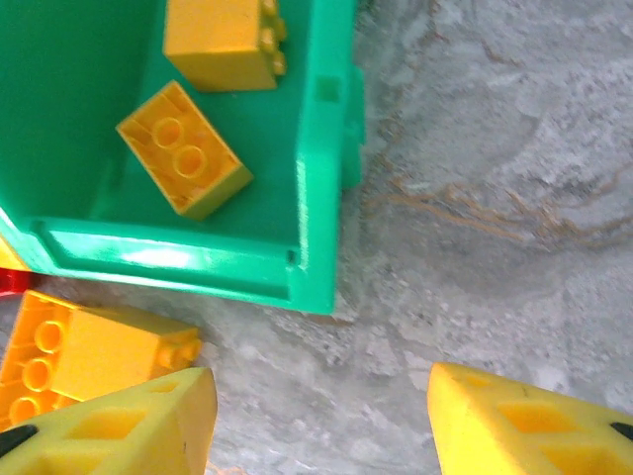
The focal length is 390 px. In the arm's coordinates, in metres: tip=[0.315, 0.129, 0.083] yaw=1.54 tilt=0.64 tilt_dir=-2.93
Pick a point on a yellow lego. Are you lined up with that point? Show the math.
Yellow lego: pixel (223, 44)
Going straight down, the gripper lands at: (350, 352)
Gap right in the image ≈ -0.043 m
Gap up in the image ≈ 0.119 m
Image right, in the arm's axes = (cos(yaw), sin(yaw)) = (cos(1.54), sin(1.54)) = (0.031, 1.000)
Image up, in the arm's axes = (-sin(yaw), cos(yaw)) = (-1.000, 0.031)
Move = gap right · image right + gap up · image up = -0.043 · (0.031, 1.000) + 0.119 · (-1.000, 0.031) = (-0.120, -0.039) m
New position = tip + move = (0.315, 0.129) + (-0.120, -0.039) = (0.195, 0.090) m
Distance to move = √((-0.120)² + (-0.039)²) = 0.126 m
Lined up (within 0.02 m)? 0.126 ≥ 0.02, so no
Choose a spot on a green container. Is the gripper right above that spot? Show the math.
Green container: pixel (71, 152)
Going straight down, the gripper lands at: (350, 352)
Gap right in the image ≈ -0.105 m
Gap up in the image ≈ 0.080 m
Image right, in the arm's axes = (cos(yaw), sin(yaw)) = (cos(1.54), sin(1.54)) = (0.031, 1.000)
Image up, in the arm's axes = (-sin(yaw), cos(yaw)) = (-1.000, 0.031)
Move = gap right · image right + gap up · image up = -0.105 · (0.031, 1.000) + 0.080 · (-1.000, 0.031) = (-0.083, -0.103) m
New position = tip + move = (0.315, 0.129) + (-0.083, -0.103) = (0.232, 0.026) m
Distance to move = √((-0.083)² + (-0.103)²) = 0.132 m
Lined up (within 0.02 m)? 0.132 ≥ 0.02, so no
